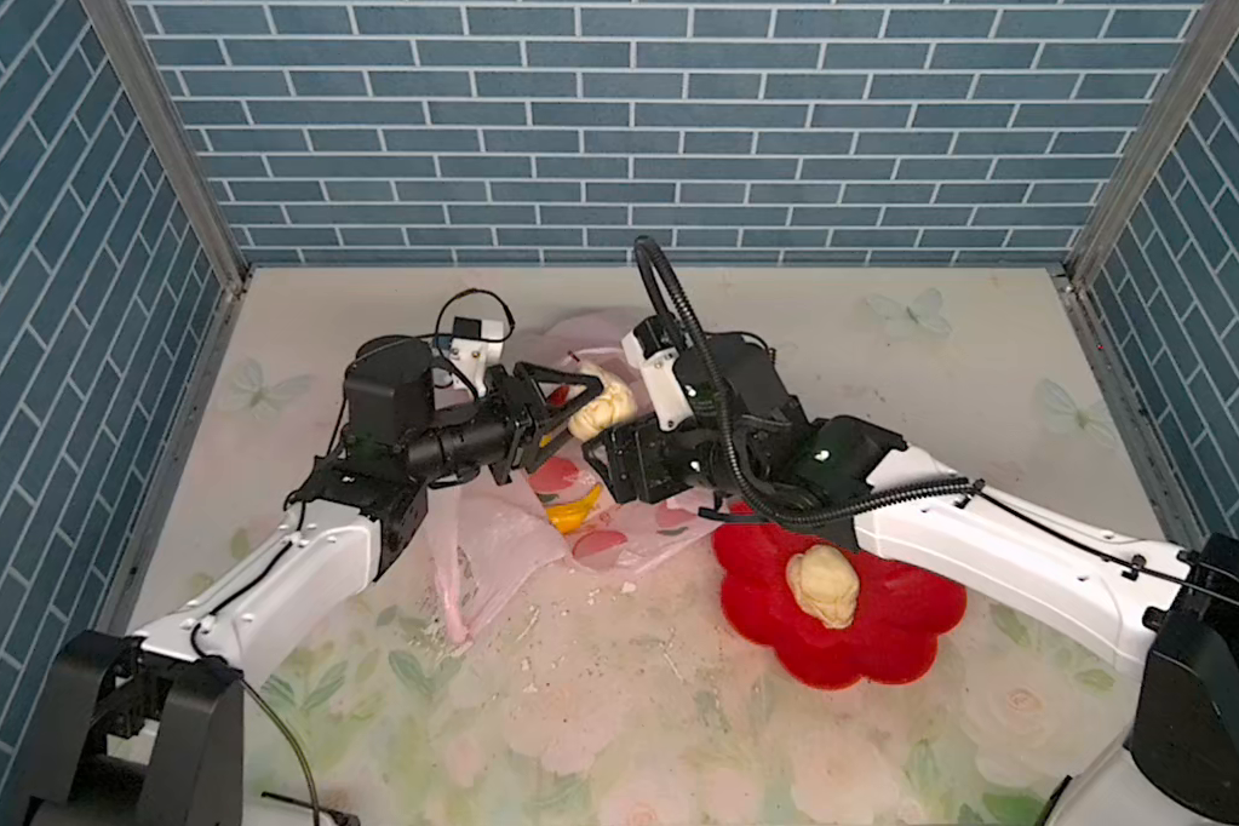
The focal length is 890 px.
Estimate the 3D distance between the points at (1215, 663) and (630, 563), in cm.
54.5
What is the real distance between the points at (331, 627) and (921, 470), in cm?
63.2
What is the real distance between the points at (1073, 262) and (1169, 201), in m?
0.186
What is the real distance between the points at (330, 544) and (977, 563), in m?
0.405
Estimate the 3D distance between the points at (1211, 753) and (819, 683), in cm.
41.8
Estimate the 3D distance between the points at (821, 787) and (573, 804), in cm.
22.8
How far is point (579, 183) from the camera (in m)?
1.171
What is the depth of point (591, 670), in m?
0.882
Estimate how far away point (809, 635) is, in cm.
90.1
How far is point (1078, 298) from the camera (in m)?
1.264
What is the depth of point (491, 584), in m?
0.828
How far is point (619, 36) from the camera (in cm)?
99.8
